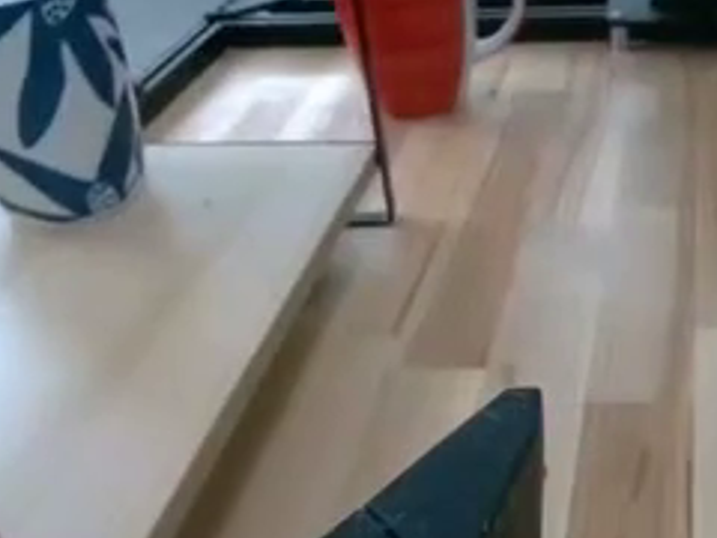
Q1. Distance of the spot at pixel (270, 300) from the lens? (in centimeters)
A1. 40.6

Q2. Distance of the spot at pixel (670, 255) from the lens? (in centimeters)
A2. 45.4

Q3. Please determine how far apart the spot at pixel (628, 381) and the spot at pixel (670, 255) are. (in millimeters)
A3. 97

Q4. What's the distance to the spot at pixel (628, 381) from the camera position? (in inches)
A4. 15.1

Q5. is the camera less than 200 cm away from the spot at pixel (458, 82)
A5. yes

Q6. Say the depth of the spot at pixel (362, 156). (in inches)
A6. 19.7

